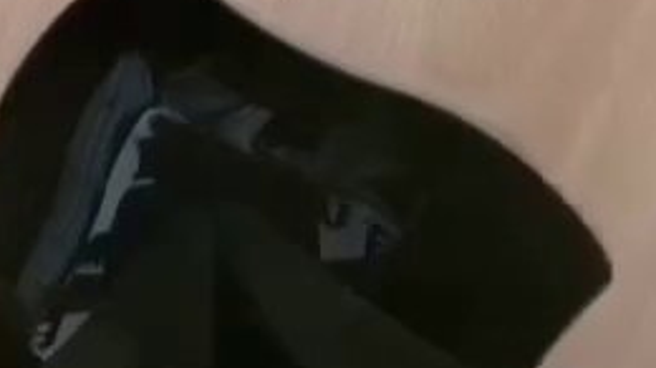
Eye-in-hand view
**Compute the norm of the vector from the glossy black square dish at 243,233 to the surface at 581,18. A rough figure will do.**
93 millimetres

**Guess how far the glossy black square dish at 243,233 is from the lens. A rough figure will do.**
96 millimetres

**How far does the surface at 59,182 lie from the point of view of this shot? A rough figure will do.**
120 millimetres

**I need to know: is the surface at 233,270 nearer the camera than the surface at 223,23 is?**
yes

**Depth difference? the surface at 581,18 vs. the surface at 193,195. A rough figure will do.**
34 millimetres

